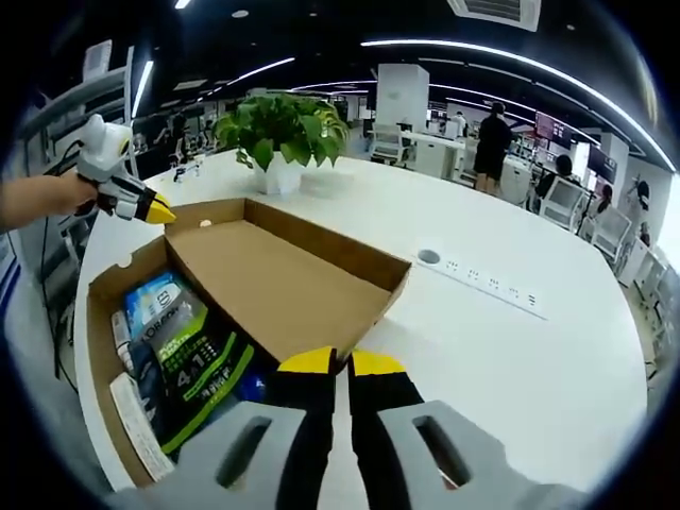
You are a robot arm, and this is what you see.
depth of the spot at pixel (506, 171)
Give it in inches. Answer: 79.5
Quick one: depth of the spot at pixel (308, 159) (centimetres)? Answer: 55.4
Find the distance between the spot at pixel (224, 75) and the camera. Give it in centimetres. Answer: 395.2
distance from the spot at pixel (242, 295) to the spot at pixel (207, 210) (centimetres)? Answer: 19.8
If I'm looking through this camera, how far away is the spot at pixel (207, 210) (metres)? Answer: 0.303
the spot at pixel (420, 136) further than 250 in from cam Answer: No
